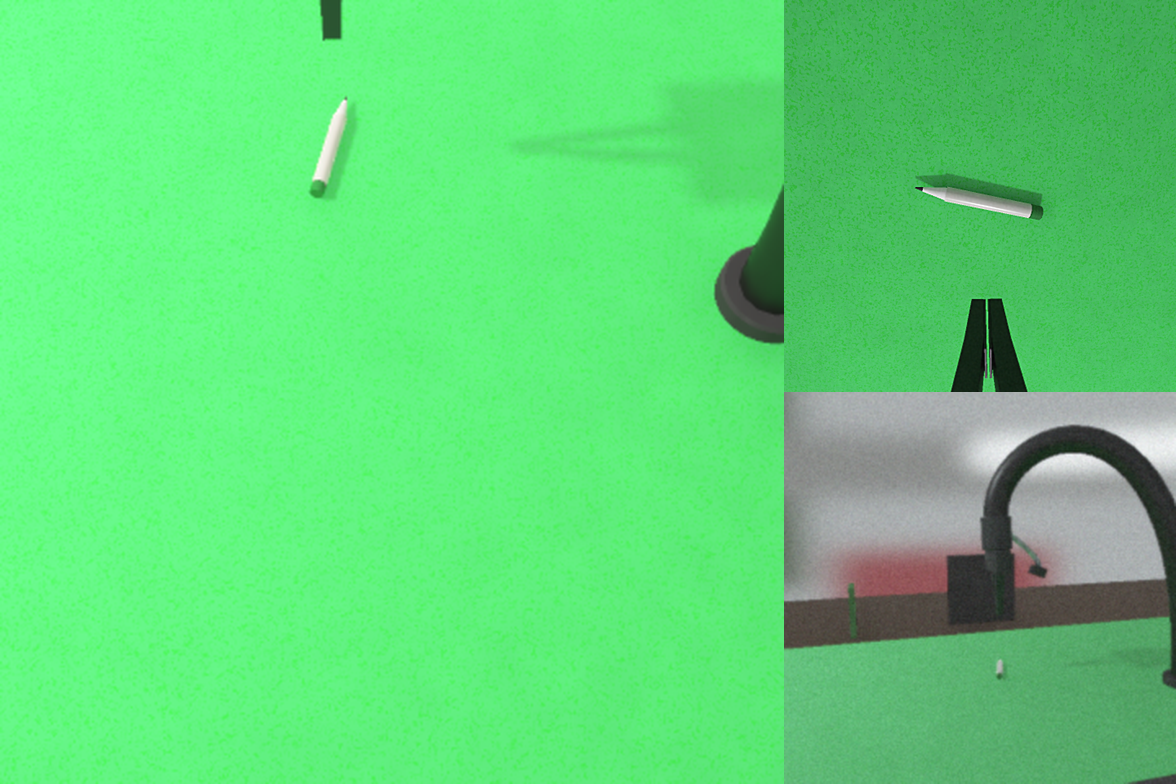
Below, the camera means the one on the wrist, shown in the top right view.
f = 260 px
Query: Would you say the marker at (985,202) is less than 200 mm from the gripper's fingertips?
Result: yep
